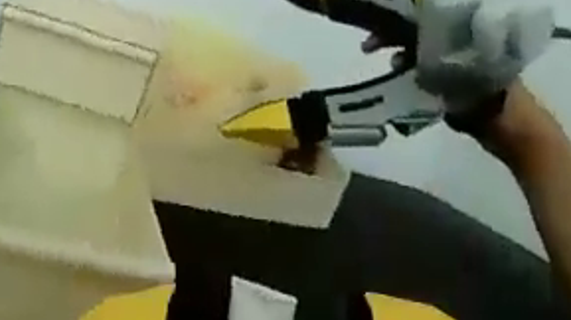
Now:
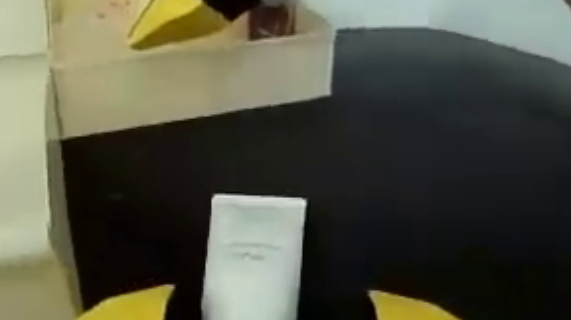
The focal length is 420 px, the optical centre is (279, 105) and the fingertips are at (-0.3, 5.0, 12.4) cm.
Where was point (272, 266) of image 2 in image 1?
out of view
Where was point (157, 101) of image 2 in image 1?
[197, 189]
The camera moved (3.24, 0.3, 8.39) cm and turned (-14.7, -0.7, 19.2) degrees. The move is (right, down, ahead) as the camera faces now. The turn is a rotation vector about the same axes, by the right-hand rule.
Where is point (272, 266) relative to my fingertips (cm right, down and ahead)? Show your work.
In image 1: out of view, so can't triangulate
Depth by eye ≈ 11.9 cm
Right of the camera ≈ -0.2 cm
Down from the camera ≈ 4.8 cm
Offset = (right, down, depth) - fingertips = (-0.2, 4.8, 11.9) - (-0.3, 5.0, 12.4) = (0.1, -0.2, -0.5) cm
Between the fingers? yes
